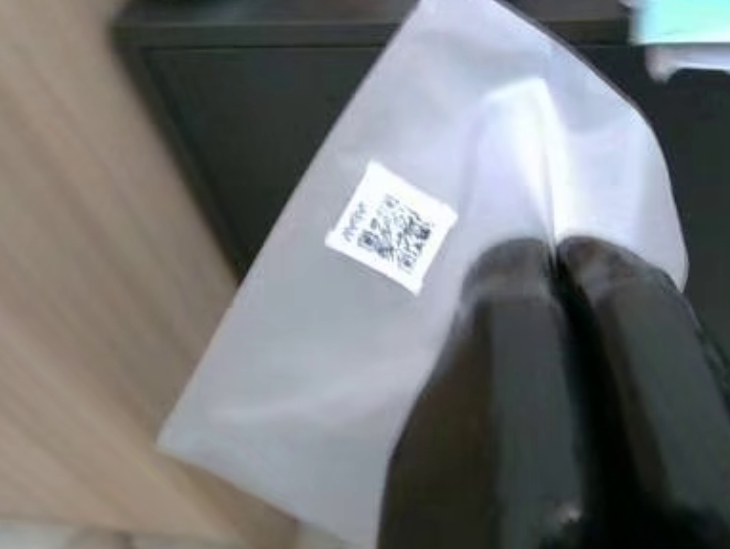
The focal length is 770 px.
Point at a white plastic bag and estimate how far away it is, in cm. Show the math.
Position in the image: (423, 297)
Edge pixels: (304, 522), (593, 73)
Apparent span = sqrt((593 - 304)^2 + (522 - 73)^2) = 534 px
Physical span ≈ 8.3 cm
Distance = focal length * physical span / apparent span = 770 * 8.3 / 534 = 12.0 cm
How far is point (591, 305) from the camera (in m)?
0.073
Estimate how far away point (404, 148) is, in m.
0.116
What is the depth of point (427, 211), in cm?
11.3
